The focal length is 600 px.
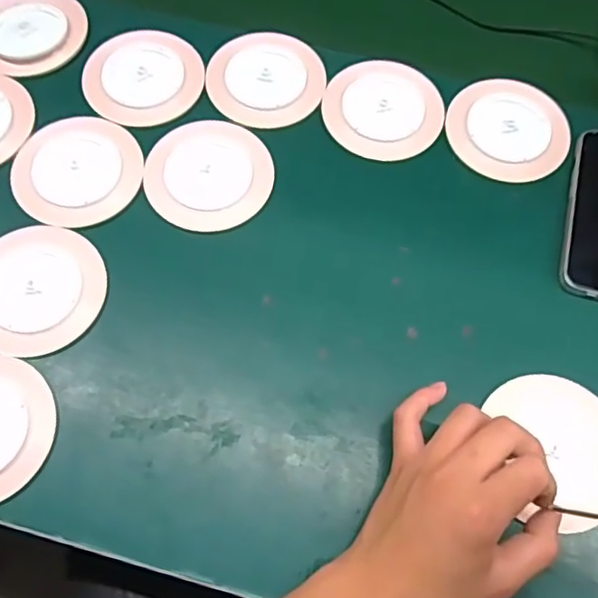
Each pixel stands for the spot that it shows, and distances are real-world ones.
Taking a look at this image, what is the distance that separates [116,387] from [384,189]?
0.255 m

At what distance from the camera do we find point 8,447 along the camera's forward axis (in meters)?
0.393

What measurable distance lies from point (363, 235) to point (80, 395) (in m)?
0.237

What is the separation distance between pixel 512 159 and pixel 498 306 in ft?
0.427

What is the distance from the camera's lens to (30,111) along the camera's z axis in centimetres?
50.1

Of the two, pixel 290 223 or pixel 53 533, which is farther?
pixel 290 223

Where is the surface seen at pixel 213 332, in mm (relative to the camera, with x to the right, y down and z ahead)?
(-62, 24, 433)

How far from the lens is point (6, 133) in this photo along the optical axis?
48.8cm

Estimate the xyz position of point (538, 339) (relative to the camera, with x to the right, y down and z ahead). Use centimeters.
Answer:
(17.4, 3.0, 43.6)

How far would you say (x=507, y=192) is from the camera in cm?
48.3

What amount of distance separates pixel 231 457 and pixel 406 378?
0.134 m

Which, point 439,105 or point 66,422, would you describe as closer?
point 66,422

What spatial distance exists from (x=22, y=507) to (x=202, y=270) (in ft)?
0.657

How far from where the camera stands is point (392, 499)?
35.5 cm

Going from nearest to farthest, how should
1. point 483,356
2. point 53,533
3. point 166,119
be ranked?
point 53,533 → point 483,356 → point 166,119

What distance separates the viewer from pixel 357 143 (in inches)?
19.43

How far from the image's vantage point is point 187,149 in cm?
48.1

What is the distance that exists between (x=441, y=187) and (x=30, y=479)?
1.214 feet

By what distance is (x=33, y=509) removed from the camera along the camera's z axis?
1.262ft

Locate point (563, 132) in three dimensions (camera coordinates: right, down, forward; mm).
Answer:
(220, -138, 499)

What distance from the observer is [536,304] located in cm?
44.6

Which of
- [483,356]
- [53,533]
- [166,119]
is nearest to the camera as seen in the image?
[53,533]
